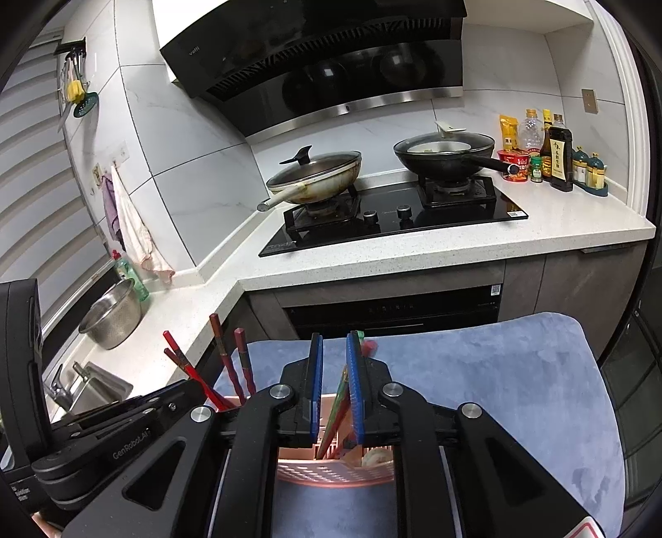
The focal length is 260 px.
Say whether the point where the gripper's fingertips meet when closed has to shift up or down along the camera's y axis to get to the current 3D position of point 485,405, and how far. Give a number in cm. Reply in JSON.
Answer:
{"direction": "down", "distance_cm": 13.8}

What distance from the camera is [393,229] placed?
2.087 feet

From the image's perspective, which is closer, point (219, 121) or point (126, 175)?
point (126, 175)

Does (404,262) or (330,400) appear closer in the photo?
(330,400)

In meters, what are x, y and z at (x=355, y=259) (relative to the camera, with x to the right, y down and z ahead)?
(0.052, -0.043, 0.577)

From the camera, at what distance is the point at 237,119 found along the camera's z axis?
0.827 metres

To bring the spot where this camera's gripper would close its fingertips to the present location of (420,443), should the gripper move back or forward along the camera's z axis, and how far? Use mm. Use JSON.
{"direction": "back", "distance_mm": 75}

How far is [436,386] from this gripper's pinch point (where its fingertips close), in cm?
27.7

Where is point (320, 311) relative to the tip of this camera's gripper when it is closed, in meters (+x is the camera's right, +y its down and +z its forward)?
(-0.036, 0.055, 0.569)

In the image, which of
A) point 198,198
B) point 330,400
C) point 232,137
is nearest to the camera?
point 330,400

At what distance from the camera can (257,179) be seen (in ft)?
3.467

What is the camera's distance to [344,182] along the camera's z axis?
2.386 feet

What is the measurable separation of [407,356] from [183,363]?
0.323 meters

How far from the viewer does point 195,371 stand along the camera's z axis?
8.59 inches

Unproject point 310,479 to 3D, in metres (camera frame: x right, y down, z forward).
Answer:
(-0.026, 0.232, 0.229)

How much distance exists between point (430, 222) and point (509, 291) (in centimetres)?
27.4

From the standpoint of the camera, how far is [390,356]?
1.308 feet

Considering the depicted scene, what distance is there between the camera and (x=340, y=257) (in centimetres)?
60.5

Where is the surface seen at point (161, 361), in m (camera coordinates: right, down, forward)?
(-0.381, 0.186, 0.456)

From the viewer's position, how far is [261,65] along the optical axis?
596 mm

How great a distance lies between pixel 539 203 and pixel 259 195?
108.2cm

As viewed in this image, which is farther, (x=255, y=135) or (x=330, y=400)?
(x=255, y=135)

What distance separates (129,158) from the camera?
50.4 centimetres

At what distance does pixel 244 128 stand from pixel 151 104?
442 millimetres

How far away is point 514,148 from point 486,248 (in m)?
0.660

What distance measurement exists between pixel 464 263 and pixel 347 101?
70.4cm

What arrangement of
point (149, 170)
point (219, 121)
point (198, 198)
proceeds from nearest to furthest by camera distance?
point (149, 170) → point (198, 198) → point (219, 121)
